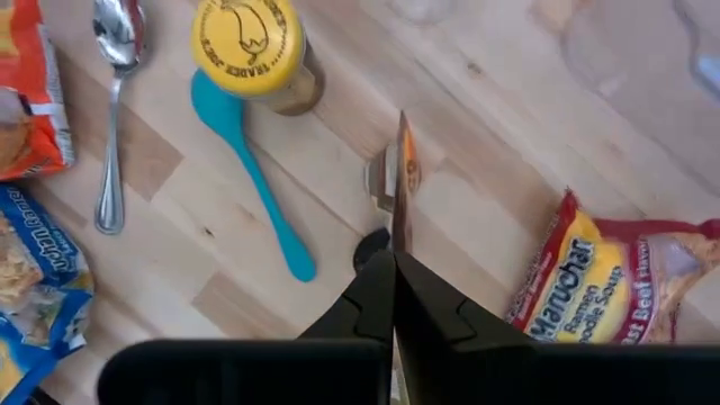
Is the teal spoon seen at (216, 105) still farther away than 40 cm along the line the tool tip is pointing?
No

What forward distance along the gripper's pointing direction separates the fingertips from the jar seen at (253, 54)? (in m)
Approximately 0.076 m

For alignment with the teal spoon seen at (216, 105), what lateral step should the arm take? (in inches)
Left 4.4 in

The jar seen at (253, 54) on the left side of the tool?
Yes

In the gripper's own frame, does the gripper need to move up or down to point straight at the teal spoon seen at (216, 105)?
Up

